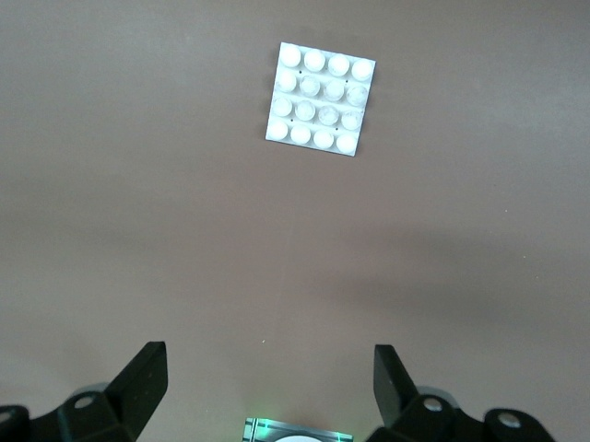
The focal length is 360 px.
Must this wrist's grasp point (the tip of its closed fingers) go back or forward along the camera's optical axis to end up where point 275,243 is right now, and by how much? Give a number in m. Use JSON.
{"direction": "forward", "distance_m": 0.380}

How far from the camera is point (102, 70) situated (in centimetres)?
48.9

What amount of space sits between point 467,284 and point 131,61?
58.7 cm

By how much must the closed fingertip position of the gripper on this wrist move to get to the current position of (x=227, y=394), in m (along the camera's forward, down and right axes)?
(0.456, 0.241, -0.112)

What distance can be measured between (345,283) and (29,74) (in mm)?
545

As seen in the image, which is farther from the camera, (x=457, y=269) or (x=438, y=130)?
(x=457, y=269)

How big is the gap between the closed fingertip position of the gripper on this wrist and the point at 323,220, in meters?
0.376

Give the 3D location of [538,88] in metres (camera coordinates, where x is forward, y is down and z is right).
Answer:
(0.472, -0.179, 0.323)

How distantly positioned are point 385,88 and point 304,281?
304 millimetres

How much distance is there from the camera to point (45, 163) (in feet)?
1.724

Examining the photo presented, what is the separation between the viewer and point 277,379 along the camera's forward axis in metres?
0.607

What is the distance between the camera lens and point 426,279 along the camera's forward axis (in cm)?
54.8

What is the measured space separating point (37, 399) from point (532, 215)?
0.887 meters

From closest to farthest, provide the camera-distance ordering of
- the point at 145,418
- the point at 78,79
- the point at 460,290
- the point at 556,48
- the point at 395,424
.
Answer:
the point at 395,424 → the point at 145,418 → the point at 556,48 → the point at 78,79 → the point at 460,290

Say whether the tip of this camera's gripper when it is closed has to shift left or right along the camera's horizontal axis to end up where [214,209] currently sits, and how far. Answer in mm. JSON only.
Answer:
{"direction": "left", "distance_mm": 113}

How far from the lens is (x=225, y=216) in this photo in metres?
0.536

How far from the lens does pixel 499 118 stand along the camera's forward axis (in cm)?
48.4

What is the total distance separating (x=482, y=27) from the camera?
0.456 m

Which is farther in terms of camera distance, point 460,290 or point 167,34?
point 460,290

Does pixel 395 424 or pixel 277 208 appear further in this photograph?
pixel 277 208

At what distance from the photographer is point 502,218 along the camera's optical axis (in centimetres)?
51.9

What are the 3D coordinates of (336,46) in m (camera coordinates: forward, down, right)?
(0.471, -0.234, 0.052)

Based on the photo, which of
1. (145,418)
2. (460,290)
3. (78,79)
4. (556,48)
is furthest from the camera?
(460,290)

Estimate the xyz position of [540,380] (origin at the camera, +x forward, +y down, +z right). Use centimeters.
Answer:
(58.5, 26.2, 40.3)

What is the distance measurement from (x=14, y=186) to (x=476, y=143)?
26.86 inches

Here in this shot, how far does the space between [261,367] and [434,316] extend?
0.977 ft

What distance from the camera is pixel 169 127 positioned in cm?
50.5
